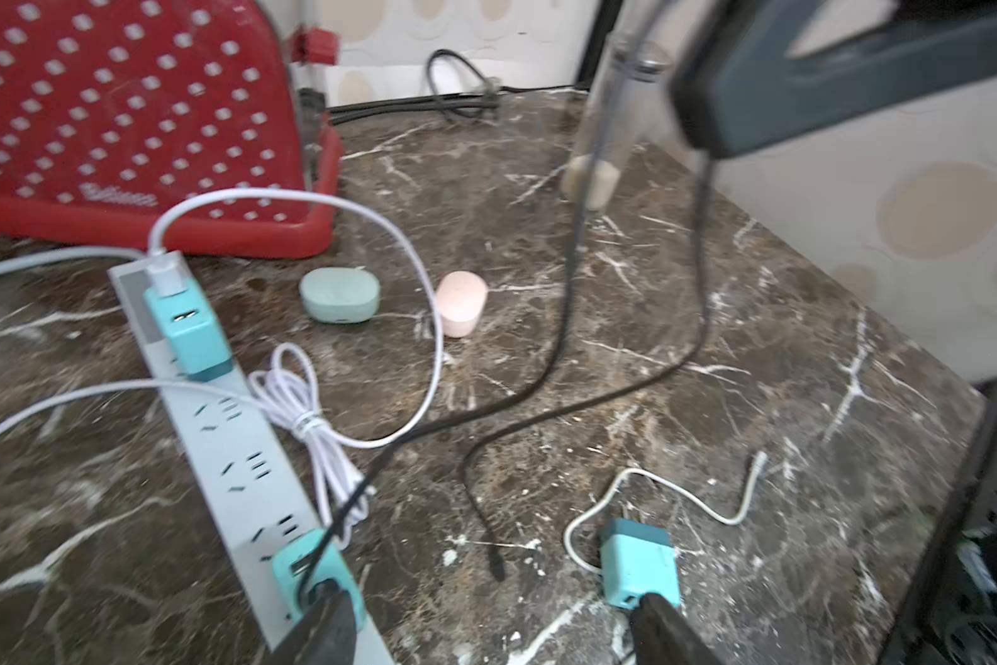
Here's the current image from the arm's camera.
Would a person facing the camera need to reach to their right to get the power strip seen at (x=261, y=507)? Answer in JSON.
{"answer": "yes"}
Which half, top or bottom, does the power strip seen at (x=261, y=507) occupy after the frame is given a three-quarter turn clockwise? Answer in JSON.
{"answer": "bottom"}
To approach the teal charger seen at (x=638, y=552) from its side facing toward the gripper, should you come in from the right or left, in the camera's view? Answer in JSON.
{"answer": "left"}
